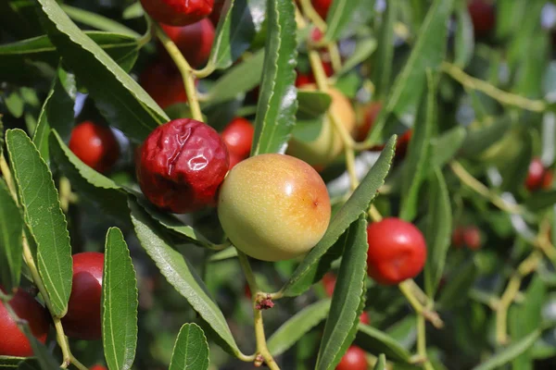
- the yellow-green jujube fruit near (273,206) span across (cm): 2.6
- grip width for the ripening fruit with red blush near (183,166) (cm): 2.0
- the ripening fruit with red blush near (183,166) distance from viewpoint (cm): 24.5
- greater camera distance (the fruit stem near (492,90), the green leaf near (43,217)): fruit stem
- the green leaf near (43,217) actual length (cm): 4.2
